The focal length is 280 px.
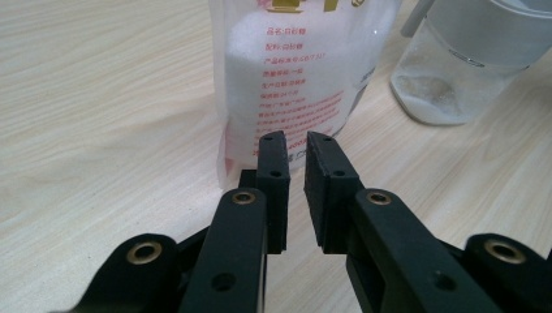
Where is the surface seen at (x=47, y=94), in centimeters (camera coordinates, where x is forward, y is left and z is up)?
(21.0, 17.1, 4.7)

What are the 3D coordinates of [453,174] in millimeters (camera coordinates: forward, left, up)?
(223, -141, -14)

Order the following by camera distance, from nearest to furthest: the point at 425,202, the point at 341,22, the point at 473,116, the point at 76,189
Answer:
1. the point at 341,22
2. the point at 76,189
3. the point at 425,202
4. the point at 473,116

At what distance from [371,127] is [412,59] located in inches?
2.69

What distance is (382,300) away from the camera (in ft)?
0.22

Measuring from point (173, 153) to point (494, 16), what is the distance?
228 millimetres

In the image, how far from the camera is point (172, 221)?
6.67 inches

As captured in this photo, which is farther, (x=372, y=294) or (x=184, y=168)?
(x=184, y=168)

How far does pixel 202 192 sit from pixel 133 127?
7.5 centimetres

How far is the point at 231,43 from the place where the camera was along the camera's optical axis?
10.6 centimetres

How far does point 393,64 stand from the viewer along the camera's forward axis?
0.30 m

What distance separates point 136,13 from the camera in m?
0.29

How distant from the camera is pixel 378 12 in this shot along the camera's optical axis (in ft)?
0.42

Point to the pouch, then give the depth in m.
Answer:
(300,78), 0.123 m

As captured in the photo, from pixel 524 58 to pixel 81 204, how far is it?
31.2 cm

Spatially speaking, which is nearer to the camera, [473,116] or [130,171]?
[130,171]

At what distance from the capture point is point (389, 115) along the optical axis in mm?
252

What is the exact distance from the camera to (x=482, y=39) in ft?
0.62
